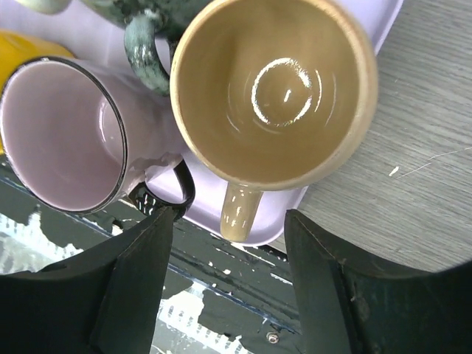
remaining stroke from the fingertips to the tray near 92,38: 15.7 cm.
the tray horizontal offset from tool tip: Left 11.2 cm.
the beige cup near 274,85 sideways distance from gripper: Right 3.0 cm.
